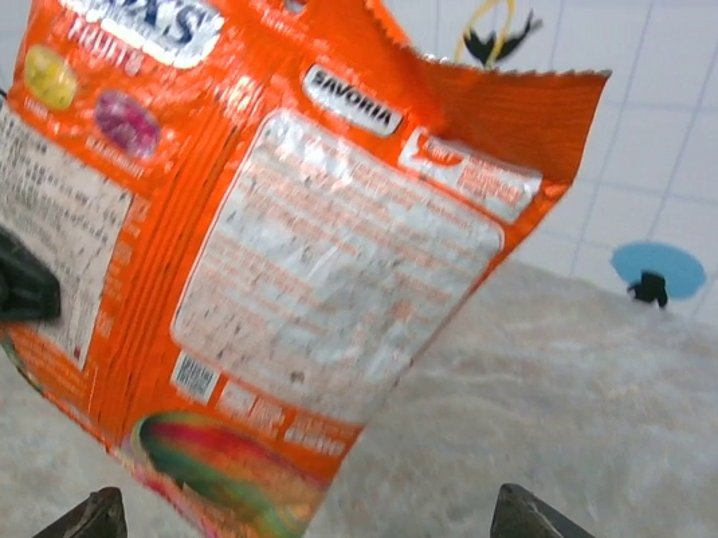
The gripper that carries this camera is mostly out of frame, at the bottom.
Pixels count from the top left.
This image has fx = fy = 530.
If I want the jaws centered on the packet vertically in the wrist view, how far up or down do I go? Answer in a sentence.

I'd say 32 millimeters up.

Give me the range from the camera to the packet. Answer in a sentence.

The packet sits about 117 millimeters away.

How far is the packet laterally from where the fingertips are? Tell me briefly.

Should be 7 millimeters to the left.

